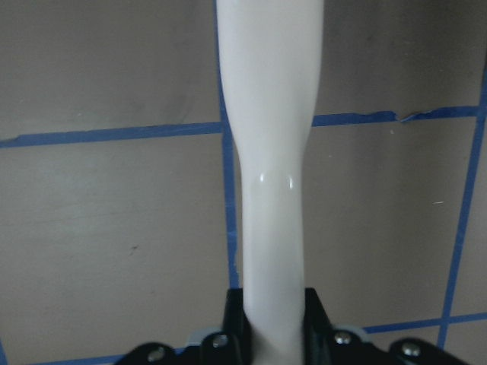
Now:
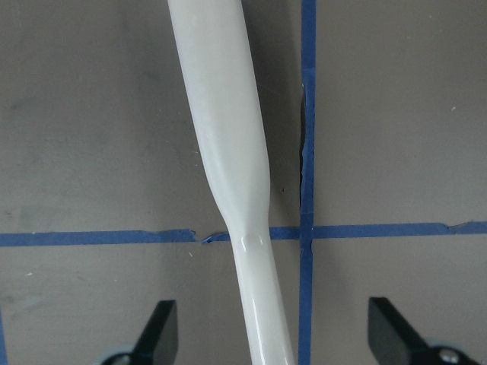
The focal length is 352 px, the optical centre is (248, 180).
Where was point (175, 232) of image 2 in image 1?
[381, 113]
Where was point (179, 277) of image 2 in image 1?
[379, 151]
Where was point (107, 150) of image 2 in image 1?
[335, 43]
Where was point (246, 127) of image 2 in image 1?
out of view
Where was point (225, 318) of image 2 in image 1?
[410, 185]
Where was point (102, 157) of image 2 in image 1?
[330, 49]
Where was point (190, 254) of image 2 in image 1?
[391, 132]
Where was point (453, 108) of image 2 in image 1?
out of view
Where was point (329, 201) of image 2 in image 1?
out of view
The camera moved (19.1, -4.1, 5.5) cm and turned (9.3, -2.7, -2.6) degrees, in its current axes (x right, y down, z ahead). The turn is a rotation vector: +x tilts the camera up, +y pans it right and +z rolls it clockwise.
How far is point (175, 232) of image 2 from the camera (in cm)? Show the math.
Match in image 1: (381, 113)
Lens distortion: small
Without the rotation = (381, 113) rotated by (-9.3, 2.7, 2.6) degrees = (400, 177)
Disparity in x = 400 - 175 = 225 px
Pixels from centre = 400 - 248 = 152 px
Depth = (focal length * move right - pixels from centre * move ahead) / disparity = (352 * 19.1 - 152 * 5.5) / 225 = (6723.2 - 836) / 225 = 5887.2 / 225 = 26.2 cm
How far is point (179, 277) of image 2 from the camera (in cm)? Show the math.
Match in image 1: (379, 151)
Lens distortion: small
Without the rotation = (379, 151) rotated by (-9.3, 2.7, 2.6) degrees = (398, 215)
Disparity in x = 398 - 179 = 219 px
Pixels from centre = 398 - 248 = 150 px
Depth = (focal length * move right - pixels from centre * move ahead) / disparity = (352 * 19.1 - 150 * 5.5) / 219 = (6723.2 - 825) / 219 = 5898.2 / 219 = 26.9 cm
